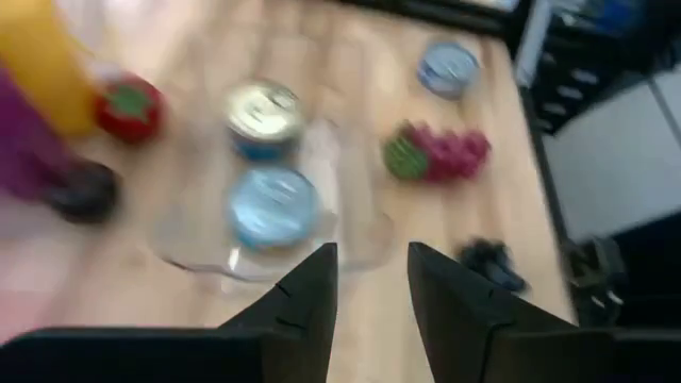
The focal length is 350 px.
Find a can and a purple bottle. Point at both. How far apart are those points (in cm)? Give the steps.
Can: at (263, 107), depth ≈ 37.0 cm
Purple bottle: at (36, 159), depth ≈ 29.4 cm
Difference in the image plane ≈ 19.0 cm
Depth difference = 37.0 - 29.4 = 7.6 cm
Total distance = sqrt(difference in the image plane^2 + depth difference^2) = sqrt(19.0^2 + 7.6^2) = 20.5 cm
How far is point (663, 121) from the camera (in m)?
2.009
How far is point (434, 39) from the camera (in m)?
0.577
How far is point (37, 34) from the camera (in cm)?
28.2
